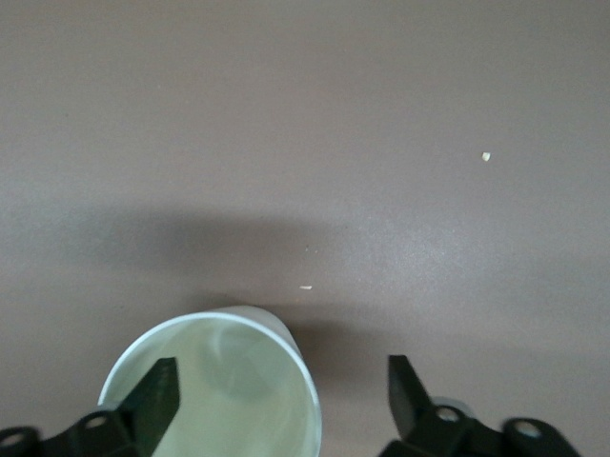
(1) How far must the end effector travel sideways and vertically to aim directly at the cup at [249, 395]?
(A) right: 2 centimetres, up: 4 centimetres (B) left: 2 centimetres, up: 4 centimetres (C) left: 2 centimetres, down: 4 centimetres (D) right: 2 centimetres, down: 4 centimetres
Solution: C
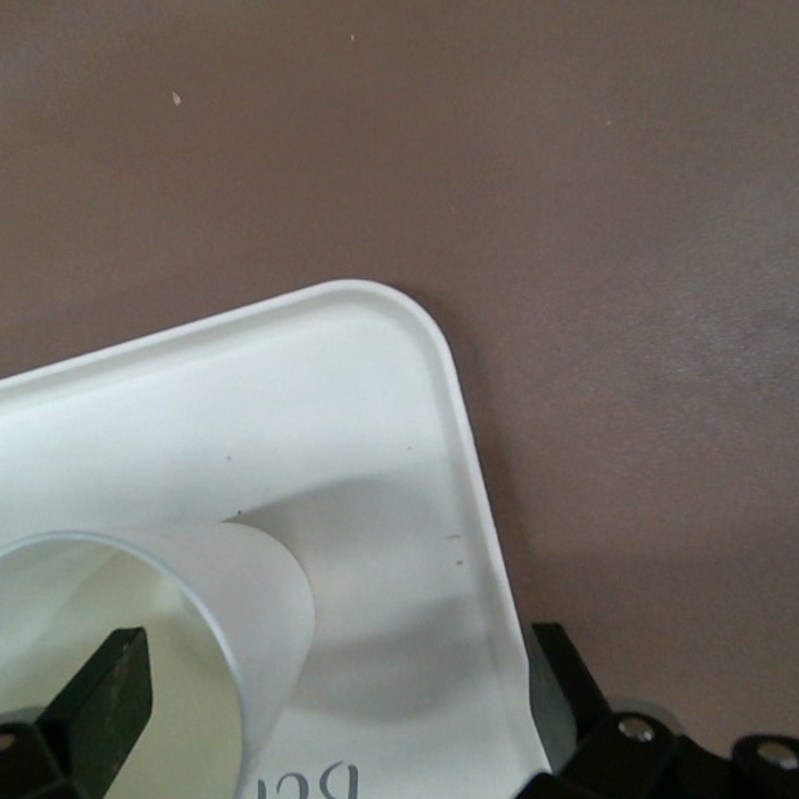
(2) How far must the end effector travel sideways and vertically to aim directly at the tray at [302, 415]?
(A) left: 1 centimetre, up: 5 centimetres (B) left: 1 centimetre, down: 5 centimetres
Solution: A
